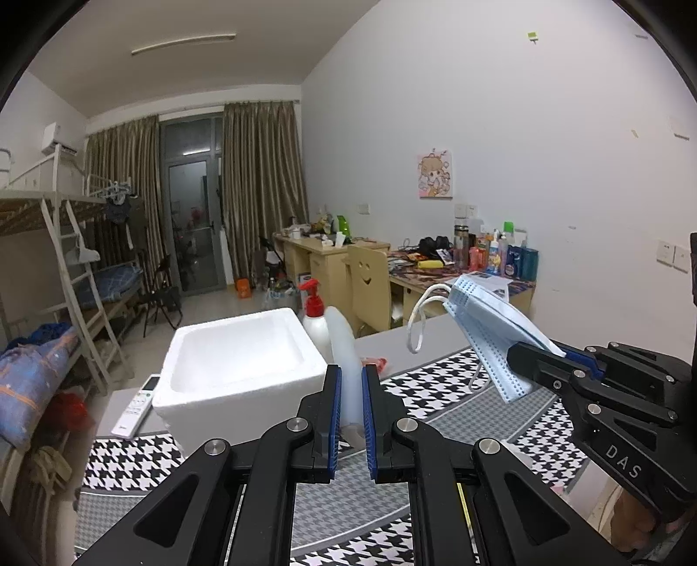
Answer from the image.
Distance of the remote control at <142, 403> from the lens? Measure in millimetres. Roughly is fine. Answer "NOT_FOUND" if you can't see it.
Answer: The remote control at <142, 403> sits about 351 millimeters away.
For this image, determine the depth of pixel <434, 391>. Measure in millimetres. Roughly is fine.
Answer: It's 432 millimeters away.
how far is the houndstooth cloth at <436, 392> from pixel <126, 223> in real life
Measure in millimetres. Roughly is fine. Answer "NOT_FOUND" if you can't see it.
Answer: Just about 3463 millimeters.
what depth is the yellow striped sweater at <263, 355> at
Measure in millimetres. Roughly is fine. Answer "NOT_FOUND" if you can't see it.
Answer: NOT_FOUND
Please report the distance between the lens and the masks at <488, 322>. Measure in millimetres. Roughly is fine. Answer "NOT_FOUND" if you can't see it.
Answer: Its depth is about 144 millimeters.
